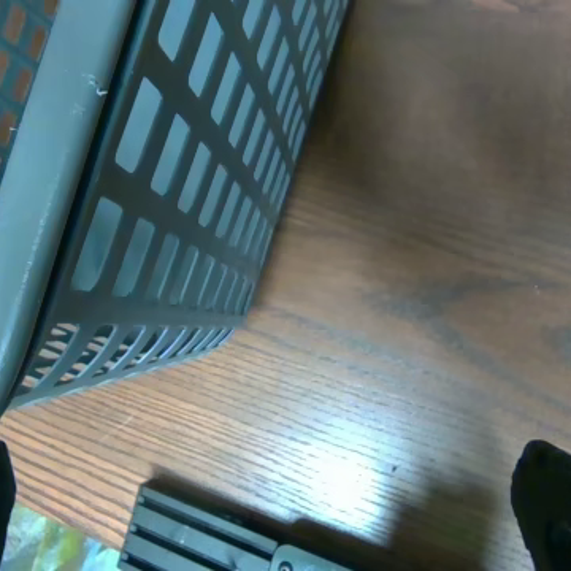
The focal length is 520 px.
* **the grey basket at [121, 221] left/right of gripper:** left
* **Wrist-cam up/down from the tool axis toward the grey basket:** up
